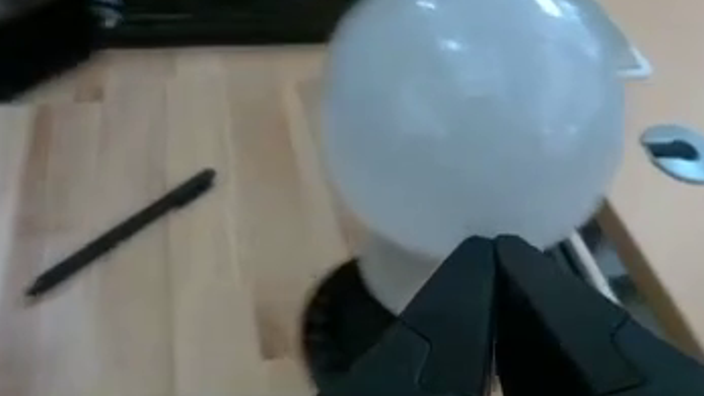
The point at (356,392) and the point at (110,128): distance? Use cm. 48.3 cm
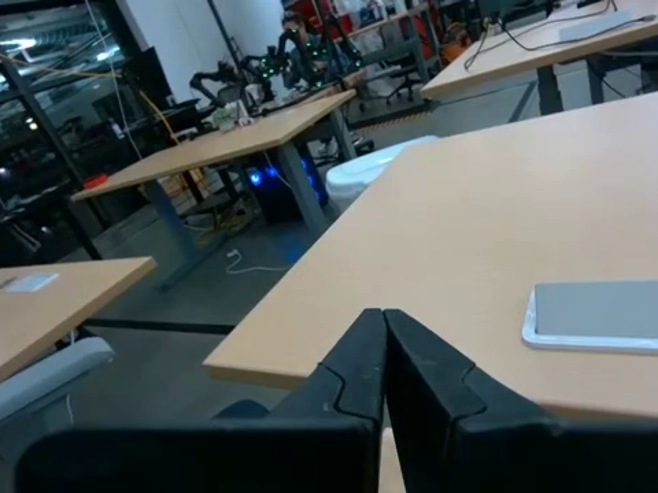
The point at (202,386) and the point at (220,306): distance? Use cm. 67.6 cm
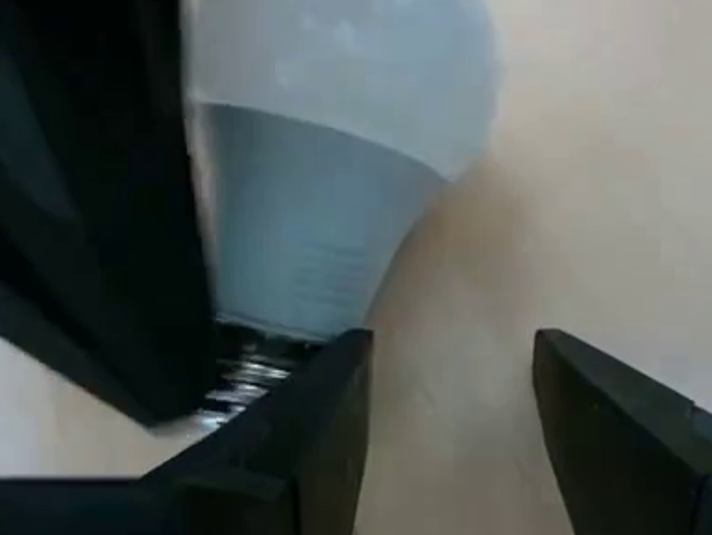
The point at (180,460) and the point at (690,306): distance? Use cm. 9.5 cm
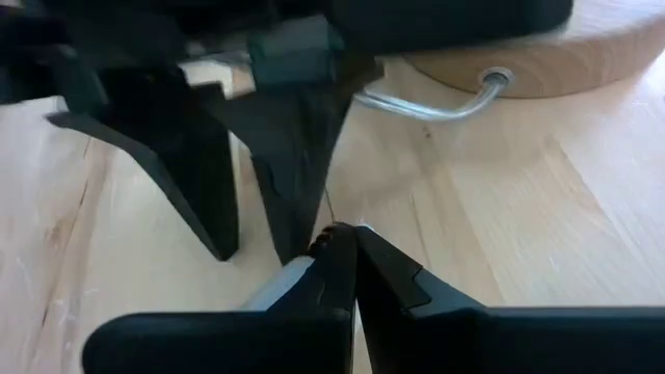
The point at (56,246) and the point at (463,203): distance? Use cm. 20.4 cm
